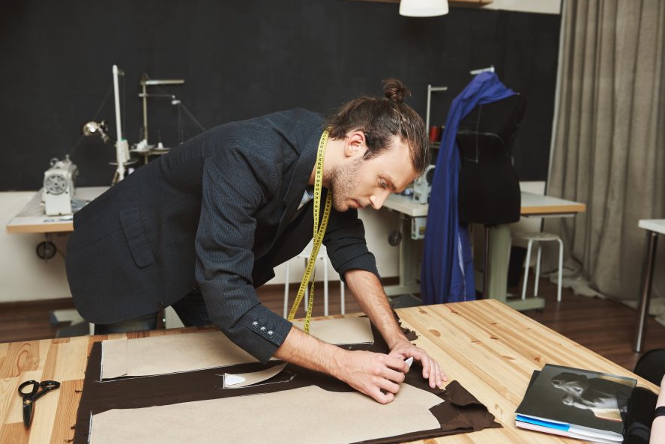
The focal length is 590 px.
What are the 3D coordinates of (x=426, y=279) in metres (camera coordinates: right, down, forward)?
(0.58, 0.35, 3.58)

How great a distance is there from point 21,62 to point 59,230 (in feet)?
5.06

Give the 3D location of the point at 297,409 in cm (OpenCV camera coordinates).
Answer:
(-7, 37, 114)

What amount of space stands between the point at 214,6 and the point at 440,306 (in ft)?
10.4

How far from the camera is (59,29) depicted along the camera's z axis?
390 cm

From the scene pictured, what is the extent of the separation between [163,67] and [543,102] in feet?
10.1

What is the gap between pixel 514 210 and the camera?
340cm

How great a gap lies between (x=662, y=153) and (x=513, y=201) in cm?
139

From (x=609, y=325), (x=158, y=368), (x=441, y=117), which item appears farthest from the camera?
(x=441, y=117)

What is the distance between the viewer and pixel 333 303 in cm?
424

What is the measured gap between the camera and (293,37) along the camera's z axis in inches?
170

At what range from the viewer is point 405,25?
453 centimetres

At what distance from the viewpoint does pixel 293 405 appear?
1158 mm

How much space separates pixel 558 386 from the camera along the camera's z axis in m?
1.23

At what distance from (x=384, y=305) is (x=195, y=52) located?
3.16 meters

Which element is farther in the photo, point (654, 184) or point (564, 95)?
point (564, 95)

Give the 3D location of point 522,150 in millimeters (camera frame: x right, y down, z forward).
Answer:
(1638, -618, 5007)

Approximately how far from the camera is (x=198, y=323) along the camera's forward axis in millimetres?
1839

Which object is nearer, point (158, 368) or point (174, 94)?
point (158, 368)

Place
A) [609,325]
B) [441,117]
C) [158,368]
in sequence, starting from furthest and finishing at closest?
1. [441,117]
2. [609,325]
3. [158,368]

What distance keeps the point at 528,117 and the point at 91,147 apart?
346cm

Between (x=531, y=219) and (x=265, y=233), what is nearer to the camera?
(x=265, y=233)

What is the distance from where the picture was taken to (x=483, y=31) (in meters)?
4.71
